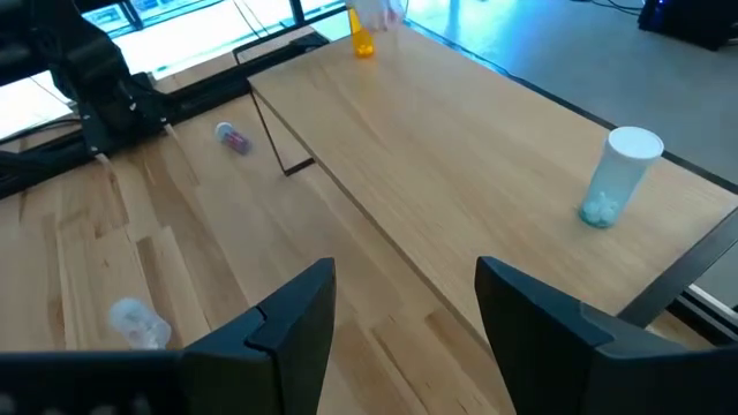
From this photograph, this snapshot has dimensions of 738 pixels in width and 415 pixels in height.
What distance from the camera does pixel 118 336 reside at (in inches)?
15.07

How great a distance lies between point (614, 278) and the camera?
0.213 meters

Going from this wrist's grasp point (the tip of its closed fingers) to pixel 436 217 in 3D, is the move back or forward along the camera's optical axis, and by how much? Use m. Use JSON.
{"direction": "forward", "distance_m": 0.146}

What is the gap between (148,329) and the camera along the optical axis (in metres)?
0.369

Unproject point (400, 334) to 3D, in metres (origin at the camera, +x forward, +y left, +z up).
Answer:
(0.354, -0.023, -0.120)

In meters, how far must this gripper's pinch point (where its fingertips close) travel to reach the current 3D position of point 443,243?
0.135

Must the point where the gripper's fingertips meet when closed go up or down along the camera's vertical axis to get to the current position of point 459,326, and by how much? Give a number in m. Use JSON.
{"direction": "down", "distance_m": 0.094}

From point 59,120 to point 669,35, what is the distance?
288.7cm

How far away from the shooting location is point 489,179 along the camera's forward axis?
0.897ft

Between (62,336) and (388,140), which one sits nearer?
(388,140)

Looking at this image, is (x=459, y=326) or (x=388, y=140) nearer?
(x=388, y=140)

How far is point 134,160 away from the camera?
57.3 centimetres

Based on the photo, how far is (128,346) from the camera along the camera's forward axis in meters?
0.374

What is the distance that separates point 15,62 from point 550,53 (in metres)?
2.386

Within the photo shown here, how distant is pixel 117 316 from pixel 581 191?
43.4cm

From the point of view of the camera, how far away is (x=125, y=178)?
1.794 feet

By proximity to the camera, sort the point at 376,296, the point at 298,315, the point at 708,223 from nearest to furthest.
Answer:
1. the point at 298,315
2. the point at 708,223
3. the point at 376,296

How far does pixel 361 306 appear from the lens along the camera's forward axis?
37.8 cm

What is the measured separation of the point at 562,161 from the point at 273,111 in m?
0.264

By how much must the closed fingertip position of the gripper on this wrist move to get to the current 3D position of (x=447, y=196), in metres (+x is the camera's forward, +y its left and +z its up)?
(0.157, -0.040, 0.027)

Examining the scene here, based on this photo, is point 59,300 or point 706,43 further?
point 706,43

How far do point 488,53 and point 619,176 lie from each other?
2.347m

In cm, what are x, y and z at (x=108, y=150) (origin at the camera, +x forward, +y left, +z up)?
(57.4, 41.5, 9.0)

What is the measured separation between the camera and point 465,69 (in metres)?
0.374

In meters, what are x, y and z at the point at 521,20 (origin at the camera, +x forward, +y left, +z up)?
(2.504, -0.981, 1.271)

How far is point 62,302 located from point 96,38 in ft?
1.163

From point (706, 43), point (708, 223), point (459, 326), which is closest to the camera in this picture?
point (708, 223)
